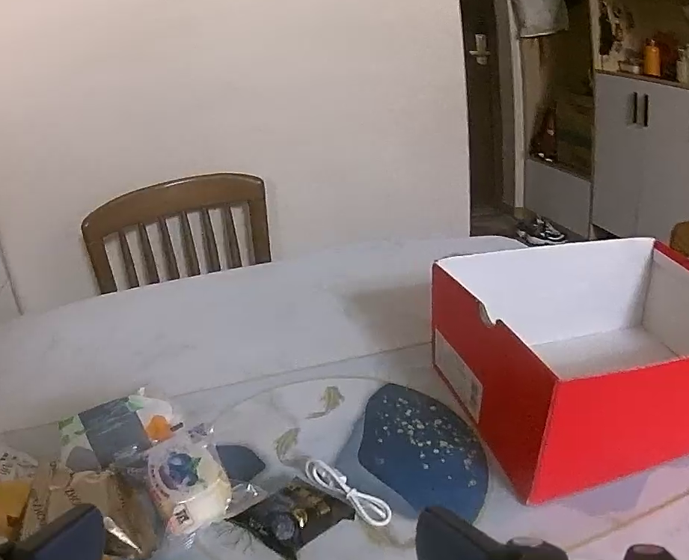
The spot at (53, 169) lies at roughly 1.24 metres from the camera.
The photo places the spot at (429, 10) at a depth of 1.39 metres.
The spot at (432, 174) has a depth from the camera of 1.57 metres.
